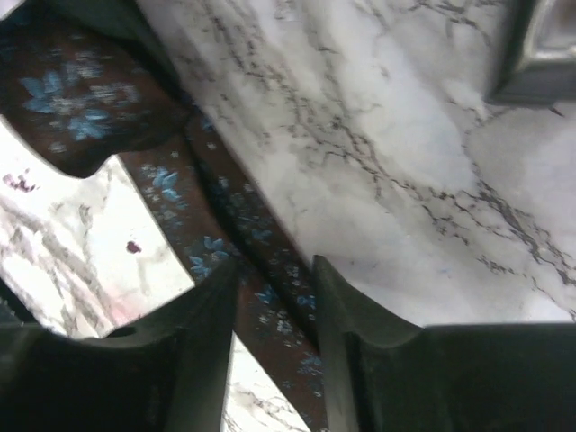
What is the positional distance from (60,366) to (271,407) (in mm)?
191

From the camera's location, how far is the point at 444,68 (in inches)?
4.20

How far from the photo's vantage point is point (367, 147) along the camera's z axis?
4.90 inches

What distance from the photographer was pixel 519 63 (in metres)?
0.078

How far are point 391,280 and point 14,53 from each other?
0.142m

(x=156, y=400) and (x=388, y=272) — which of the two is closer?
(x=156, y=400)

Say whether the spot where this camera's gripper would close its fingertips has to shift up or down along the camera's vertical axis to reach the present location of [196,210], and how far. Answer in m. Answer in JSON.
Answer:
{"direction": "up", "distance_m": 0.023}

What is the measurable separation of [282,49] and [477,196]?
0.273 feet

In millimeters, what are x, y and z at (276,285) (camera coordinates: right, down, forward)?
(-6, 30, 154)

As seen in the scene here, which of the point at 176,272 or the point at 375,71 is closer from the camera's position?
the point at 375,71

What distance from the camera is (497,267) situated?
0.125 metres

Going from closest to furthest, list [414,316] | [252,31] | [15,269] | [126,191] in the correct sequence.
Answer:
[252,31] → [414,316] → [126,191] → [15,269]

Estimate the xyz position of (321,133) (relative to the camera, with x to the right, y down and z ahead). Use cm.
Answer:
(1.1, -3.1, 12.8)

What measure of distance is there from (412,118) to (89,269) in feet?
0.654

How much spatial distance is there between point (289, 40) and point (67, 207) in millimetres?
157

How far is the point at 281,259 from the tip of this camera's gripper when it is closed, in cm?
0.5

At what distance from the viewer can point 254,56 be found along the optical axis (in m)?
0.125

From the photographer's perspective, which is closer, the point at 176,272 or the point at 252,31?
the point at 252,31

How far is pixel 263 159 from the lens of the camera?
0.462 ft

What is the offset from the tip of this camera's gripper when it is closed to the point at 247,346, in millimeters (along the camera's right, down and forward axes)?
(-14, 43, 21)

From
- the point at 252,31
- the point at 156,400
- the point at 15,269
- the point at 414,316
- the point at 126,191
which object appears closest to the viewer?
the point at 156,400

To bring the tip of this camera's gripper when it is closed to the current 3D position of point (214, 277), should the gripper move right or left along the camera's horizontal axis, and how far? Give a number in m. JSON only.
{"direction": "left", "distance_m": 0.019}

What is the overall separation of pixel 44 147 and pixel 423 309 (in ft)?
0.466

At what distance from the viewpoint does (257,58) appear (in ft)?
0.411

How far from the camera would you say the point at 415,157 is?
4.72 inches

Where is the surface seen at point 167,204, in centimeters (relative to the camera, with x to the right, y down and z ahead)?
(-5.4, -0.6, 15.4)

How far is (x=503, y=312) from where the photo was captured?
13.1 centimetres
